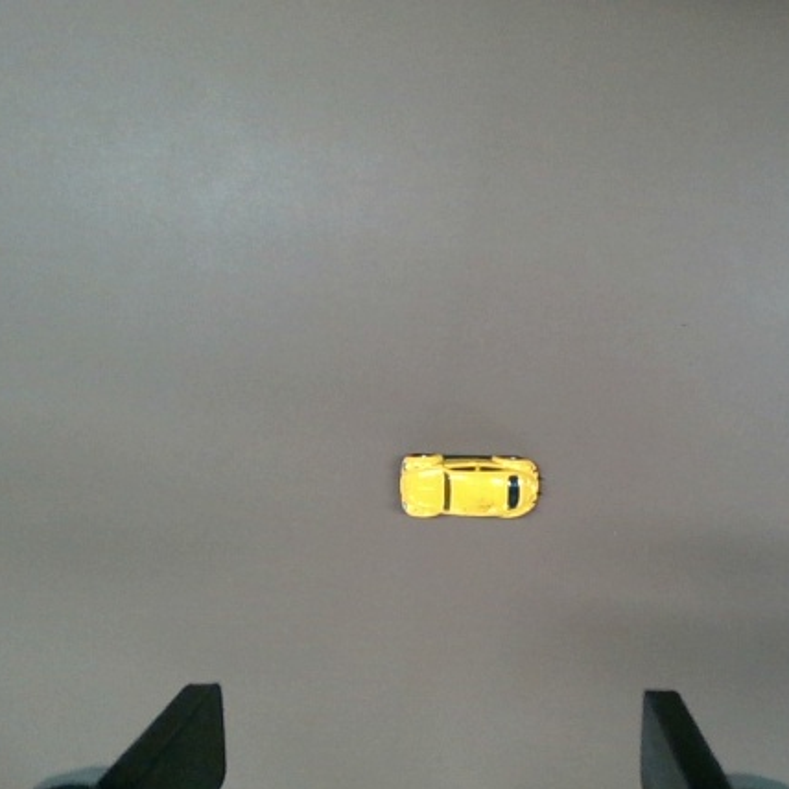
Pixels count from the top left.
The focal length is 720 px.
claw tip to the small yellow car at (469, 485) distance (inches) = 14.4
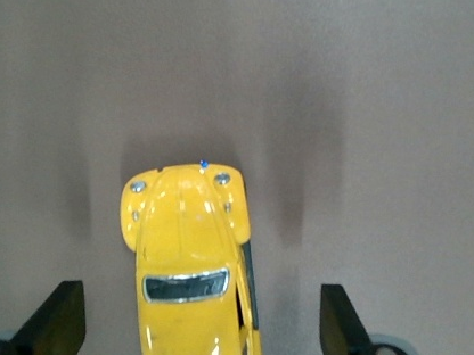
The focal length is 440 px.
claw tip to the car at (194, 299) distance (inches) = 0.8
